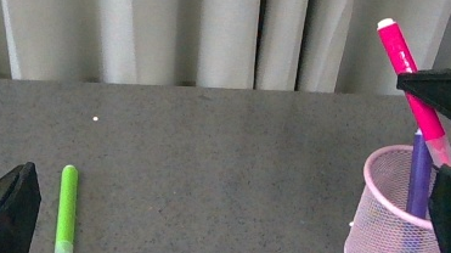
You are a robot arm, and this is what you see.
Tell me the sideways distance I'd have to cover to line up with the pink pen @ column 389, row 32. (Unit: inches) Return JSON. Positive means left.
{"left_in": -5.1}
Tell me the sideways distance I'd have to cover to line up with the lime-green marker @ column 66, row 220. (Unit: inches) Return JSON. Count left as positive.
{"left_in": 4.6}
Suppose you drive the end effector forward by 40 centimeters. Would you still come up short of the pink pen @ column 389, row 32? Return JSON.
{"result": false}
